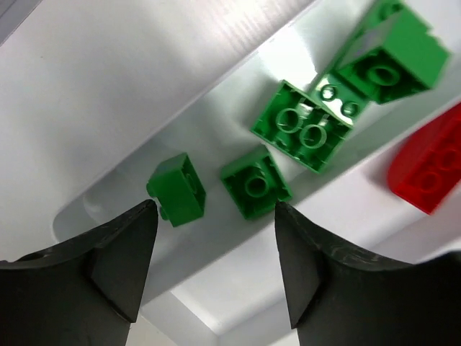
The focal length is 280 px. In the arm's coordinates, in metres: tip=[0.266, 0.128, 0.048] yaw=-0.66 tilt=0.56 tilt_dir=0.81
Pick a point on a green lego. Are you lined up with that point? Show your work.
Green lego: at (253, 180)
Going straight down, the gripper lands at: (214, 182)
Gap right in the picture ~ 0.024 m
Gap up in the picture ~ 0.007 m
Picture right, in the arm's axes = (cos(yaw), sin(yaw)) = (cos(-0.66), sin(-0.66)) = (0.790, -0.613)
Picture up, in the arm's axes = (-sin(yaw), cos(yaw)) = (0.613, 0.790)
Move = gap right * picture right + gap up * picture up = 0.024 * (0.790, -0.613) + 0.007 * (0.613, 0.790) = (0.023, -0.009) m
Target = tip + move = (0.266, 0.128) + (0.023, -0.009) = (0.289, 0.119) m
Length of the move = sqrt(0.023**2 + (-0.009)**2) = 0.025 m
Lined up (within 0.02 m)? 0.025 >= 0.02, so no
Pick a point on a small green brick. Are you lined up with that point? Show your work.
Small green brick: at (300, 127)
Going straight down, the gripper lands at: (214, 182)
Gap right in the picture ~ 0.048 m
Gap up in the picture ~ 0.039 m
Picture right, in the arm's axes = (cos(yaw), sin(yaw)) = (cos(-0.66), sin(-0.66)) = (0.790, -0.613)
Picture up, in the arm's axes = (-sin(yaw), cos(yaw)) = (0.613, 0.790)
Move = gap right * picture right + gap up * picture up = 0.048 * (0.790, -0.613) + 0.039 * (0.613, 0.790) = (0.062, 0.001) m
Target = tip + move = (0.266, 0.128) + (0.062, 0.001) = (0.328, 0.129) m
Length of the move = sqrt(0.062**2 + 0.001**2) = 0.062 m
Lined up (within 0.02 m)? 0.062 >= 0.02, so no
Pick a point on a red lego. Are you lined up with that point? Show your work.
Red lego: at (425, 171)
Going straight down, the gripper lands at: (214, 182)
Gap right in the picture ~ 0.124 m
Gap up in the picture ~ 0.014 m
Picture right, in the arm's axes = (cos(yaw), sin(yaw)) = (cos(-0.66), sin(-0.66)) = (0.790, -0.613)
Picture up, in the arm's axes = (-sin(yaw), cos(yaw)) = (0.613, 0.790)
Move = gap right * picture right + gap up * picture up = 0.124 * (0.790, -0.613) + 0.014 * (0.613, 0.790) = (0.107, -0.065) m
Target = tip + move = (0.266, 0.128) + (0.107, -0.065) = (0.373, 0.063) m
Length of the move = sqrt(0.107**2 + (-0.065)**2) = 0.125 m
Lined up (within 0.02 m)? 0.125 >= 0.02, so no
